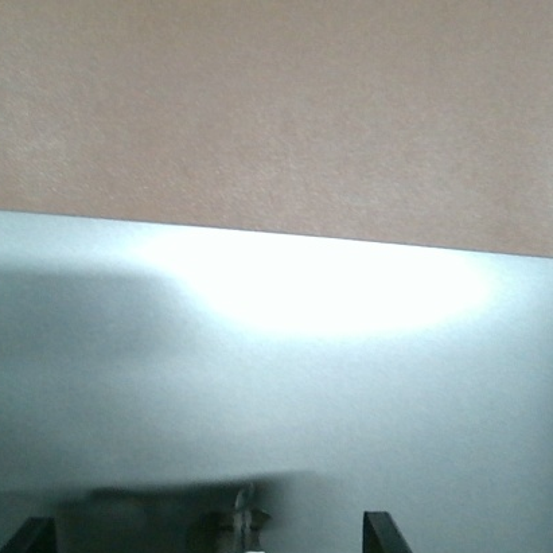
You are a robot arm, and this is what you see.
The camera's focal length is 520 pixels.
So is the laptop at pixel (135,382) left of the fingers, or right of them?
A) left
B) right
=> A) left
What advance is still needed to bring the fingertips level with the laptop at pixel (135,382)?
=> 10 mm.
